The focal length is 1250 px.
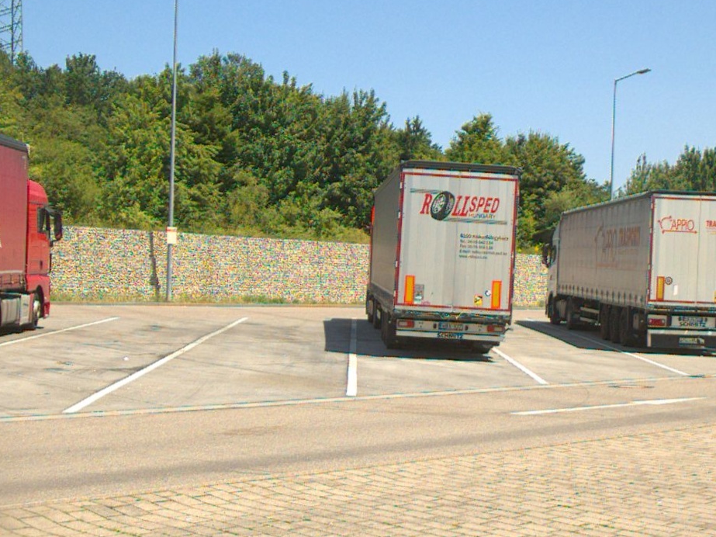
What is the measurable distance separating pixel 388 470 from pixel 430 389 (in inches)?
424

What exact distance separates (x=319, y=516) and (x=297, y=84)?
52.2 metres

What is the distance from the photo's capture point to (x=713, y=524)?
7.81 m

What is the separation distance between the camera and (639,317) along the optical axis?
3322cm

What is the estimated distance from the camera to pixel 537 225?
70093mm

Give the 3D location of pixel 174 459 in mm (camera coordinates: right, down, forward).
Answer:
(-1612, 1596, 10977)

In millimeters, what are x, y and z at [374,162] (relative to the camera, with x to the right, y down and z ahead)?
(786, -4934, 61421)

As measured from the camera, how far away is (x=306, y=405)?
671 inches

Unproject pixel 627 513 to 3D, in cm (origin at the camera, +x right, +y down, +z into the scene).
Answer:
(177, 153, 816)

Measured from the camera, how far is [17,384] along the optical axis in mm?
18234

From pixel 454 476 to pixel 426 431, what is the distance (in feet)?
13.2

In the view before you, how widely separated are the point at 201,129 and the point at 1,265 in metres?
29.7

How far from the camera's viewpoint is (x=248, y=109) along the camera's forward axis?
56.9 meters

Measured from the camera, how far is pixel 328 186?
5977 cm

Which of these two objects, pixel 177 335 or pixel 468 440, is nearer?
pixel 468 440

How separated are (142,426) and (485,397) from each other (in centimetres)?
659

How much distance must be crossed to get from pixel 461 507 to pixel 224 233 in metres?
45.1

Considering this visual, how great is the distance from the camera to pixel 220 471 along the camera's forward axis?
10.3m

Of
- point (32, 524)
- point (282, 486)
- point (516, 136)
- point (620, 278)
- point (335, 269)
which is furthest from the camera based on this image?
point (516, 136)

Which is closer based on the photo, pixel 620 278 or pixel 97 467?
pixel 97 467

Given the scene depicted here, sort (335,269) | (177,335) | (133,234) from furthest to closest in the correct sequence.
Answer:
(335,269) → (133,234) → (177,335)

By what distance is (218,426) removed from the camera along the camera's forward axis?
557 inches
